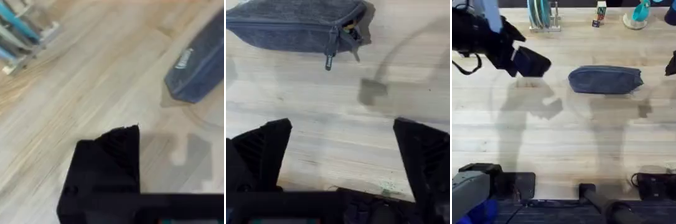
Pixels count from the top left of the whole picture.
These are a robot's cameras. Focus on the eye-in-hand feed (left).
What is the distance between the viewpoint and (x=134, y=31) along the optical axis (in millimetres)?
439

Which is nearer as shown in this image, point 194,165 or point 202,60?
point 202,60

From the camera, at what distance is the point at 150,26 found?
0.440m

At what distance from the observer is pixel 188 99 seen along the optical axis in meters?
0.378

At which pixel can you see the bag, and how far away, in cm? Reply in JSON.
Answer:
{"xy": [220, 53], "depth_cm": 32.7}

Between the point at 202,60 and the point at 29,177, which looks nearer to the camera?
the point at 202,60

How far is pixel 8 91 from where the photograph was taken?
426mm

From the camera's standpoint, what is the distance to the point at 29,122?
1.353ft

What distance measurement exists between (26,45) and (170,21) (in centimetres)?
26.8

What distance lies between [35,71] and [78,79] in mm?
78

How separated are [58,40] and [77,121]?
6.27 inches

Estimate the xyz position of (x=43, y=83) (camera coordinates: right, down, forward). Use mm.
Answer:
(-122, -51, 426)

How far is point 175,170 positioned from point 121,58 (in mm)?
225

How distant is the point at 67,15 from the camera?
0.453 meters

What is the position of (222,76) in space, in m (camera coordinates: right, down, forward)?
(0.190, -0.061, 0.371)

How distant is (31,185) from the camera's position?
39.1cm

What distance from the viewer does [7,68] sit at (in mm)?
418

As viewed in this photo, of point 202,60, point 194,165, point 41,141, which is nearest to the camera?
point 202,60
